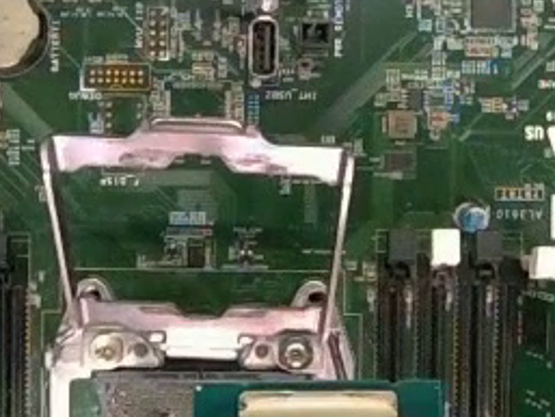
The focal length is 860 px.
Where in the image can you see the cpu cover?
(199, 160)

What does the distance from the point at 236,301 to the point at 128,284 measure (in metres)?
0.03

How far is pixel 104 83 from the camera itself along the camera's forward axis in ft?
0.70

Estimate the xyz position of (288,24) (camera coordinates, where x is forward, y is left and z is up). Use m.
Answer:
(0.214, -0.003, 0.046)

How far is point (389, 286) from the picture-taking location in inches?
8.43

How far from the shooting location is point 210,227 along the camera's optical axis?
21.5cm

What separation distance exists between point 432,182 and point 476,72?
1.18 inches

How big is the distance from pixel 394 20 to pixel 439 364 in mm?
87

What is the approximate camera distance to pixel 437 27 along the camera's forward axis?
216 mm

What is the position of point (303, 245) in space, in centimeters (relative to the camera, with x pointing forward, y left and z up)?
(21.6, -0.7, -0.9)

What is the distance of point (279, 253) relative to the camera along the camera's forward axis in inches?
8.50

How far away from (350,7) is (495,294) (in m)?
0.08

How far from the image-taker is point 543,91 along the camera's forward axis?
0.22 metres

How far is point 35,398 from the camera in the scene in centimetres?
21.4

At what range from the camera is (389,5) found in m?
0.22
